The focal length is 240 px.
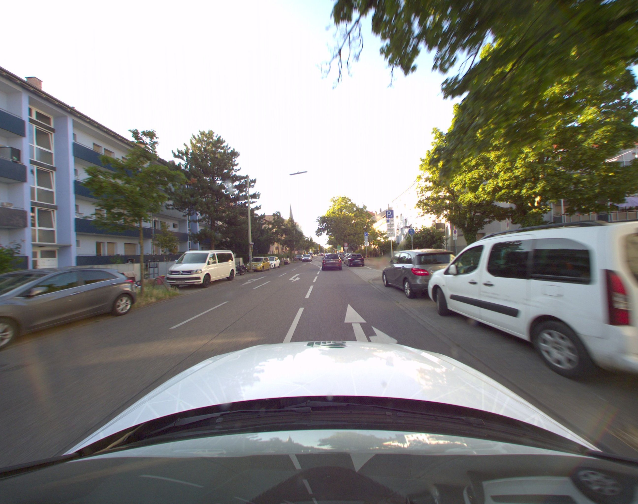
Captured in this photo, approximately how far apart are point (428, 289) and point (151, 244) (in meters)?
28.0

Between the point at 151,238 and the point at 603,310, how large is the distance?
30483 millimetres

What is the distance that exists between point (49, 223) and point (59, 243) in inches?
61.7

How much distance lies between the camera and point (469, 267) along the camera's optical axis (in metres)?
4.76

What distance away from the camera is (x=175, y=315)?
676 centimetres

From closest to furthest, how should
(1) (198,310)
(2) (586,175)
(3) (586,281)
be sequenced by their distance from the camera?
(3) (586,281) < (1) (198,310) < (2) (586,175)

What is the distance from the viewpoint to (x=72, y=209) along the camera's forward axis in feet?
56.7

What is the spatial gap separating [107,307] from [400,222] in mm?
46414

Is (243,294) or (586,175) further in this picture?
(586,175)

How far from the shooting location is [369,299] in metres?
7.80

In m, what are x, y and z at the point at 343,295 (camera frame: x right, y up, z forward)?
(0.71, -1.59, 8.50)

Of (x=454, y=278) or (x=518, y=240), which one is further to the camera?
(x=454, y=278)

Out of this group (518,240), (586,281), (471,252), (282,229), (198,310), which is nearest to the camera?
(586,281)

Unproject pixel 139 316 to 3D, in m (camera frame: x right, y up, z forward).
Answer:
(-5.36, -1.88, 6.96)

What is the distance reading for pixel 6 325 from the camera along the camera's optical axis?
8.59ft

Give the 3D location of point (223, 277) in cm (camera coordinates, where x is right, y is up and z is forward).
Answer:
(-618, -162, 1477)

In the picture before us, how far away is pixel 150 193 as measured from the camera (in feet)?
30.3

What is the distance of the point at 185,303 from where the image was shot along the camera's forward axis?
867 cm

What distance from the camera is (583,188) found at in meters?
12.0

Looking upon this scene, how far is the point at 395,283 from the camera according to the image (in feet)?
34.2

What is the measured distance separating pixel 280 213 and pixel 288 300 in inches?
1123

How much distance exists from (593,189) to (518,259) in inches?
543
